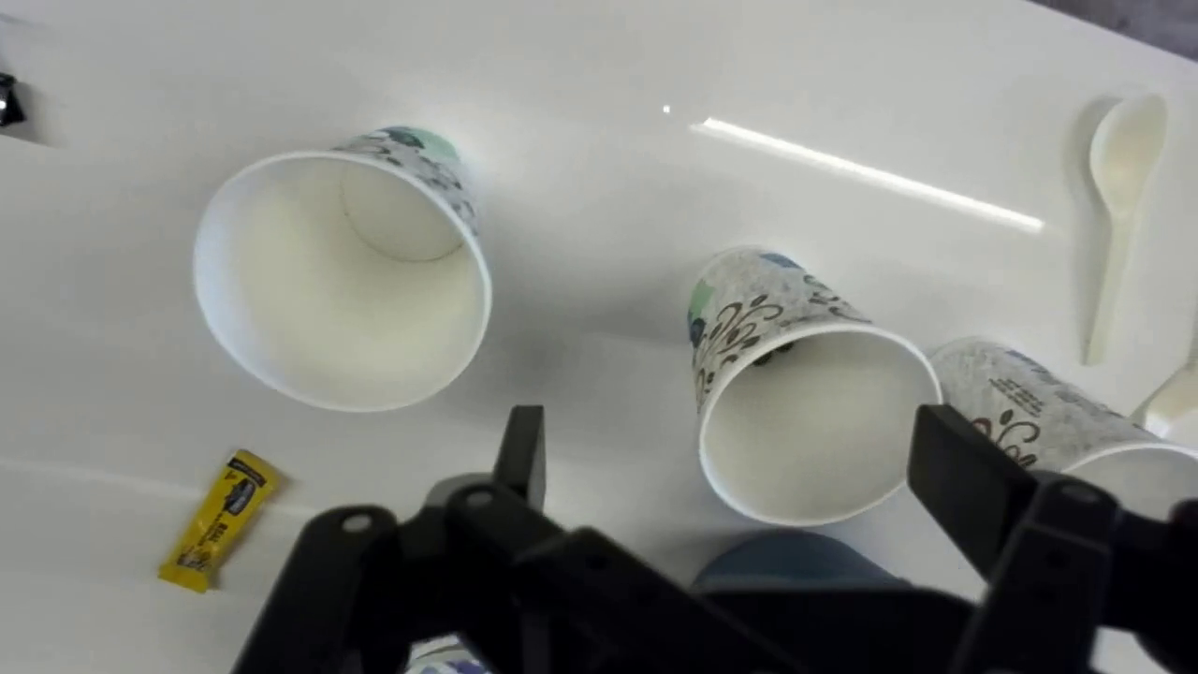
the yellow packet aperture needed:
2.5 cm
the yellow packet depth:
37.8 cm
